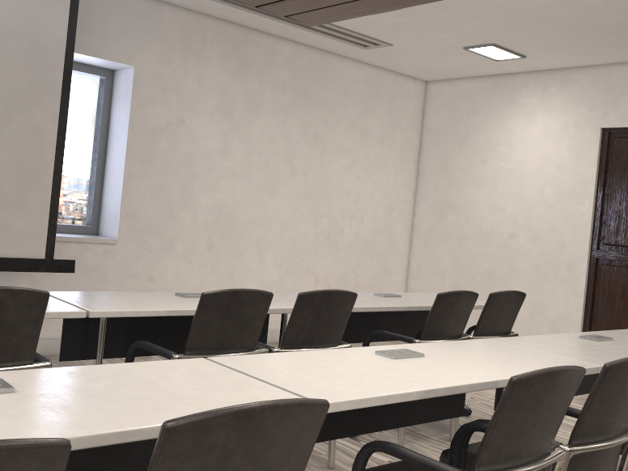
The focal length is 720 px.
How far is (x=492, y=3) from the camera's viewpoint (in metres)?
5.13

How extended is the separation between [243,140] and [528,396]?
5.04 m

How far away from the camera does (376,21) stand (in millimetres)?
5904

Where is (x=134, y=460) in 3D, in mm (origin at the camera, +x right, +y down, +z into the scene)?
(-544, 684, 2208)

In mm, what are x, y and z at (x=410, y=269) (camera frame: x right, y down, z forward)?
(1108, 393, 8213)

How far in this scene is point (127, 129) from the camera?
588 centimetres

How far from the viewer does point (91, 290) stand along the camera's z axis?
228 inches

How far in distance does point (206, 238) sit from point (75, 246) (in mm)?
1199

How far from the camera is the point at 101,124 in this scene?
6.11m

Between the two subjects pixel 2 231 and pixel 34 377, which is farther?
pixel 2 231

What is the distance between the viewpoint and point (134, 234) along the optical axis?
599 cm

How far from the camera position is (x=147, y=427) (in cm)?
160

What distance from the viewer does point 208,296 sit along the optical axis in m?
2.99

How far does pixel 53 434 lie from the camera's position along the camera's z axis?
149cm

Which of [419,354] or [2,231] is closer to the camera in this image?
[419,354]

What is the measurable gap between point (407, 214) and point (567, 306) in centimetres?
215

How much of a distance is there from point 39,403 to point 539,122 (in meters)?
6.26

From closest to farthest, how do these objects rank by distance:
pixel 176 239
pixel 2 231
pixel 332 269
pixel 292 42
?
pixel 2 231, pixel 176 239, pixel 292 42, pixel 332 269

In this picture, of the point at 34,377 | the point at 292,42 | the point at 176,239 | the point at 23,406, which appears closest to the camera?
the point at 23,406

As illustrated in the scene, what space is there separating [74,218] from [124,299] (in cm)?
283

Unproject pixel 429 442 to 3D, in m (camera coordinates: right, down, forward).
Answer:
(0.69, 1.23, 4.30)

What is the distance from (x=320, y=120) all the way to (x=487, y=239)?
2.12 meters
